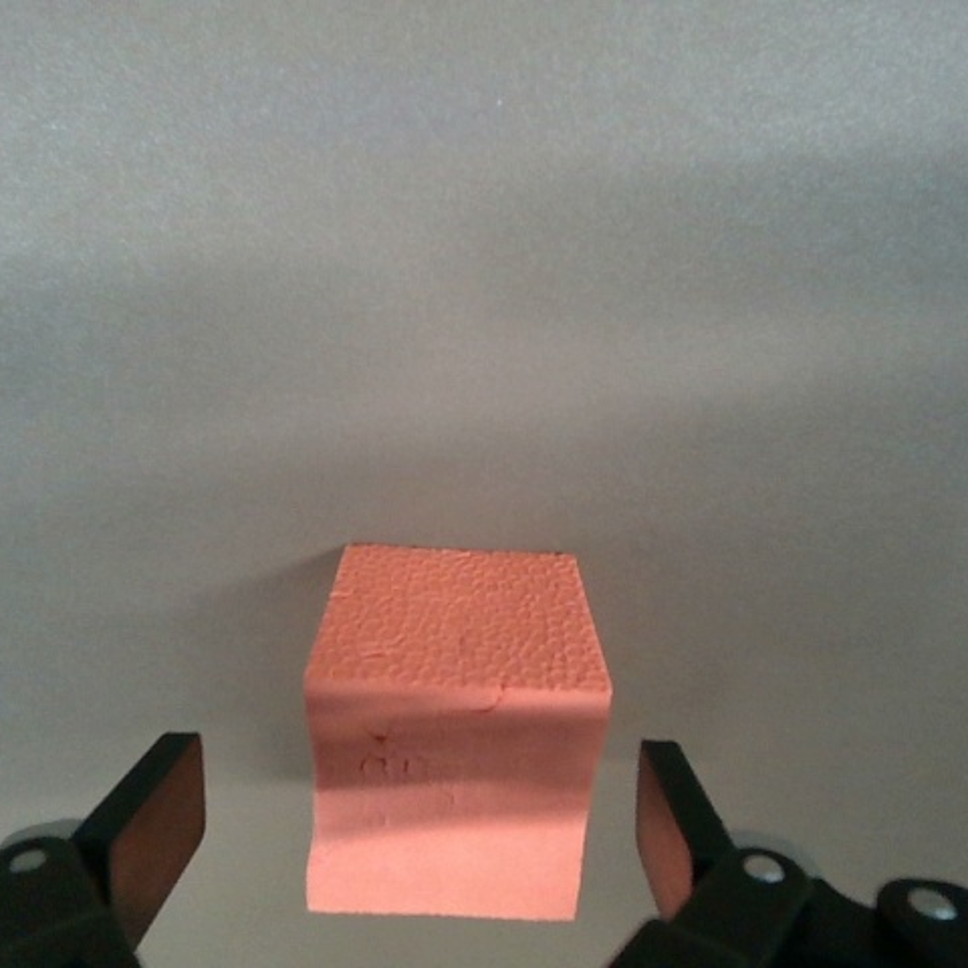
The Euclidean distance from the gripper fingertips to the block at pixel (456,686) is 3.2cm.
